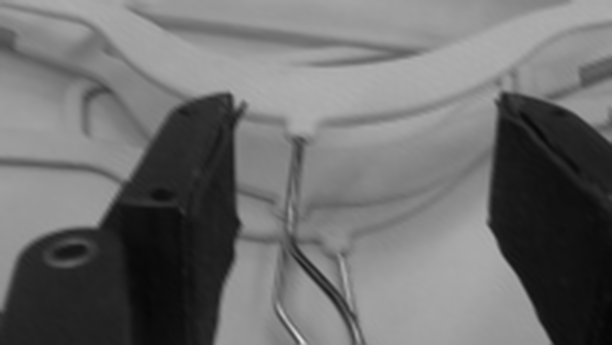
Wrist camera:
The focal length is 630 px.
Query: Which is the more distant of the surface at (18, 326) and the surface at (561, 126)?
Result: The surface at (561, 126).
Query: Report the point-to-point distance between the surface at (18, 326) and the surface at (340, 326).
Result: About 12.4 centimeters.
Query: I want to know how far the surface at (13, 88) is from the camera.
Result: About 20.7 centimeters.
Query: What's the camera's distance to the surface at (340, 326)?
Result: About 17.7 centimeters.
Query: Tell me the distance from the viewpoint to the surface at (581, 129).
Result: About 8.9 centimeters.
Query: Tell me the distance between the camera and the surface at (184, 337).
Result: About 8.0 centimeters.
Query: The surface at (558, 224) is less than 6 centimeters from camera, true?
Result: No.
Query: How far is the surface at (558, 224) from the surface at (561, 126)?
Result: About 1.5 centimeters.
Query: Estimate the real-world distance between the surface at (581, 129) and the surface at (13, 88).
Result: About 18.2 centimeters.
